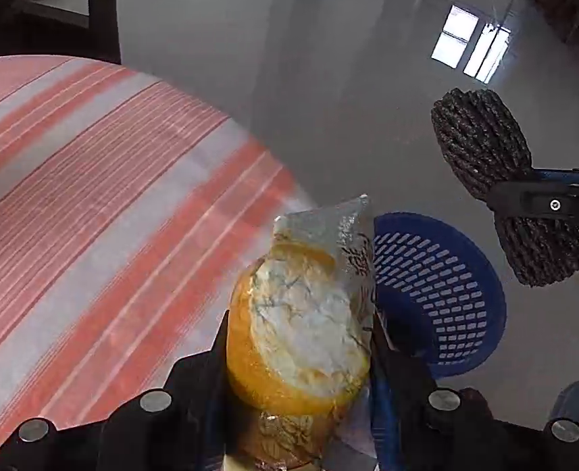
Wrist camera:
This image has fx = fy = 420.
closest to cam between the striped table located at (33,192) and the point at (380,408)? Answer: The point at (380,408)
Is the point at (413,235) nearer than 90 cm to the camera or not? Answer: Yep
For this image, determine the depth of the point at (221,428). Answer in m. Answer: 0.086 m
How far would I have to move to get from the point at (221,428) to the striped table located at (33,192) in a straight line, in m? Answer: 0.237 m
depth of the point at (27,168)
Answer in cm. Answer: 25.6 cm
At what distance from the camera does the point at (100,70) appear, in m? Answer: 0.345 m
